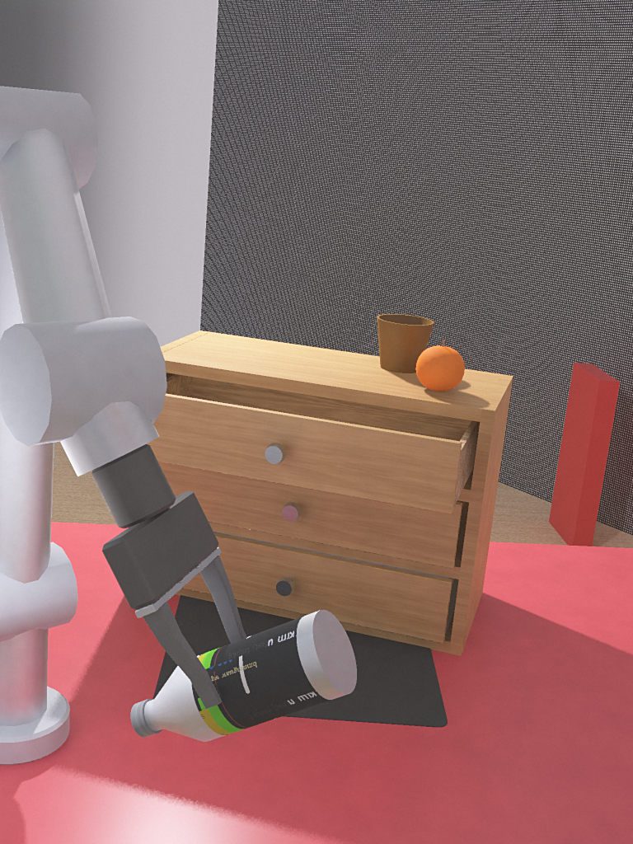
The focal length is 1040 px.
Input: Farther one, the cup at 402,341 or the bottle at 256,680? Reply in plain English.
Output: the cup
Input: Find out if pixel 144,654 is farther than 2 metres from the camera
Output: no
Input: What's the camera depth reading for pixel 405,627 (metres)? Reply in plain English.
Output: Looks like 1.49 metres.
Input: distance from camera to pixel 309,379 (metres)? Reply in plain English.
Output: Roughly 1.47 metres from the viewpoint.
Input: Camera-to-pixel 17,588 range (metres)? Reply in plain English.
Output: Roughly 1.12 metres.
